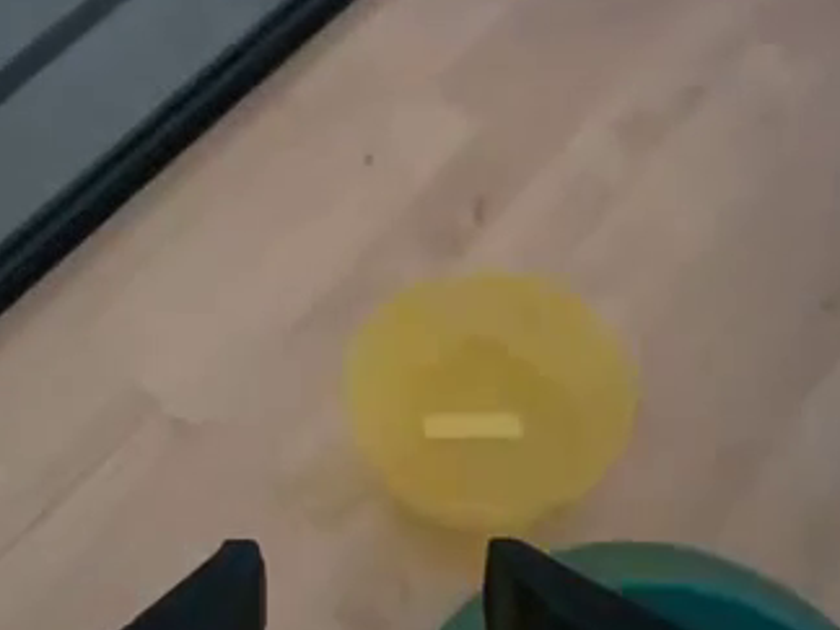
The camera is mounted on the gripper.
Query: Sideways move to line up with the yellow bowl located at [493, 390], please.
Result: Right: 3.1 in
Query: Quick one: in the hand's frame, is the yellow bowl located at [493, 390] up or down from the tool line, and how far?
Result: Down: 2.4 in
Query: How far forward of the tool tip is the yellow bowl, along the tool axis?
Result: 11.3 in
